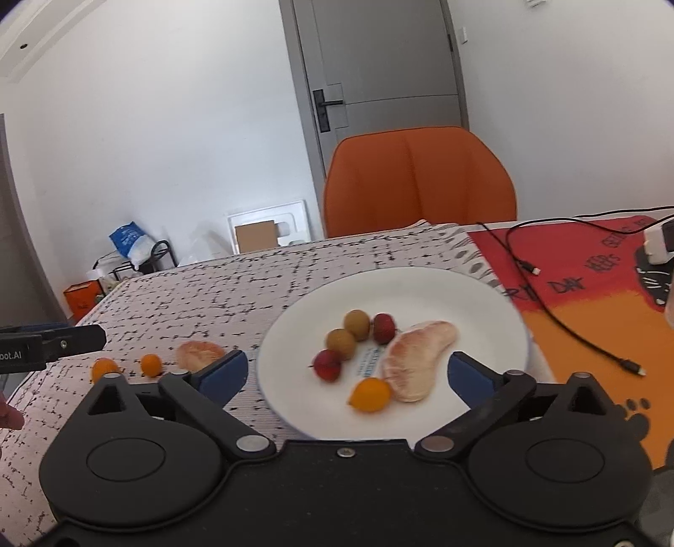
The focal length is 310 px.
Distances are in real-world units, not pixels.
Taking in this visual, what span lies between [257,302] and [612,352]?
0.389 metres

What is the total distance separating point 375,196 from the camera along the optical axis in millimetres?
719

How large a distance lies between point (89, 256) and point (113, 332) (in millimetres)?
2205

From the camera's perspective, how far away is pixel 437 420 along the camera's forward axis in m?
0.186

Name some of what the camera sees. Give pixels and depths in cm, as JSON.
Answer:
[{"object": "white plate", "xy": [442, 295], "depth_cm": 28.3}, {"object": "single plated kumquat", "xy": [371, 394], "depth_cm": 20.0}, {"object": "orange chair", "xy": [417, 181], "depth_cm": 75.2}, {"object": "red-and-orange mat", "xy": [590, 320], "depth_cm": 24.4}]

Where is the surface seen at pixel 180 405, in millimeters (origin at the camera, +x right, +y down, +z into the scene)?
(-42, 32, 67)

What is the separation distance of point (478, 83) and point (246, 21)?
1.248 metres

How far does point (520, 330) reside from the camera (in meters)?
0.200

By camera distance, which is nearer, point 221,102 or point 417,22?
point 417,22

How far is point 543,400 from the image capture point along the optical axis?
0.072m

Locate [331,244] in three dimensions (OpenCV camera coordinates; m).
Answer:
(-0.023, -0.054, 0.504)

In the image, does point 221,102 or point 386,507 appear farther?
point 221,102

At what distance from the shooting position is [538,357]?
0.679ft

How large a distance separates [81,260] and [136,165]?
0.997m

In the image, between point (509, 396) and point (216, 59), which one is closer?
point (509, 396)

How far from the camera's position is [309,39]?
1.275 m

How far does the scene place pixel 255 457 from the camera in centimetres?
5.2

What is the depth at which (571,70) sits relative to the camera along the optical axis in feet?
1.824
